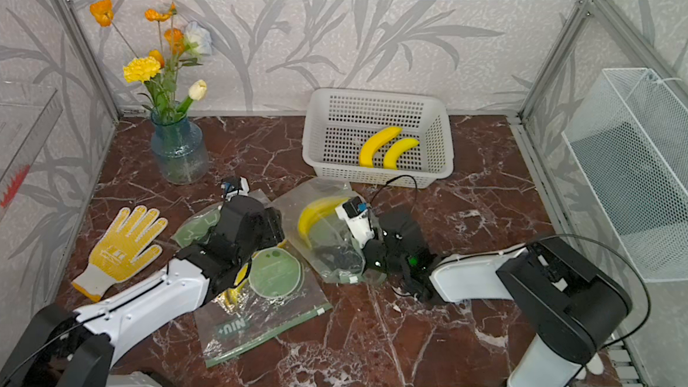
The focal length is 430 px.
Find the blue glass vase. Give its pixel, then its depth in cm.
(178, 150), 100.0 cm
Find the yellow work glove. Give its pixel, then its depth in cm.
(127, 247), 95.8 cm
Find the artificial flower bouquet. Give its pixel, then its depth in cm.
(158, 71), 88.0 cm
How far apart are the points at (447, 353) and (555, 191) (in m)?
0.559
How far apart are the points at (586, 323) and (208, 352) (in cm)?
62.9
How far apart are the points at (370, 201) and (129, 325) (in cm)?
67.9
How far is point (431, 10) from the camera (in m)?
1.038
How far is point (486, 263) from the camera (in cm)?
58.3
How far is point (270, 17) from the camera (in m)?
1.041
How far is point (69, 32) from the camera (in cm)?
102.0
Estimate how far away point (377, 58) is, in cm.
114.5
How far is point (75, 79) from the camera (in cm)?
108.2
